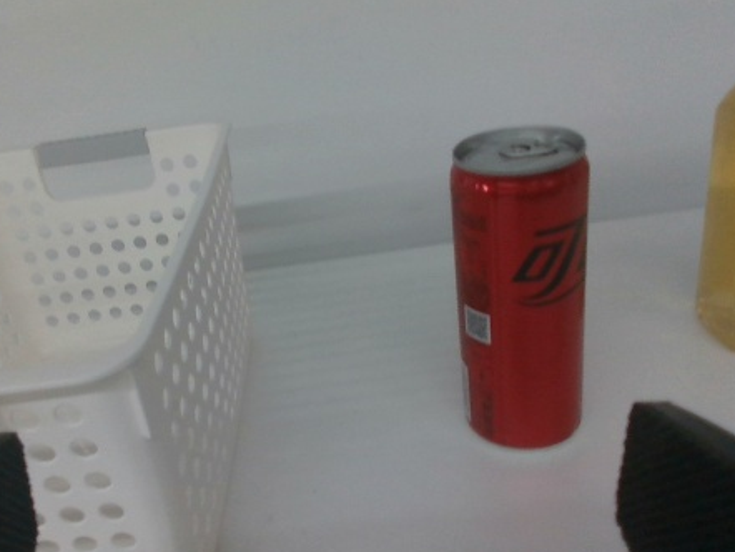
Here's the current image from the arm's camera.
### How far must the end effector move forward until its tips are level with the red can at column 519, row 288? I need it in centimeters. Answer in a sentence.
The approach depth from the fingertips to the red can at column 519, row 288 is about 19.8cm.

### Horizontal alignment with the red can at column 519, row 288 requires moving which way, left or right? Answer in a sentence.
Relative to my fingers, the red can at column 519, row 288 is on my right.

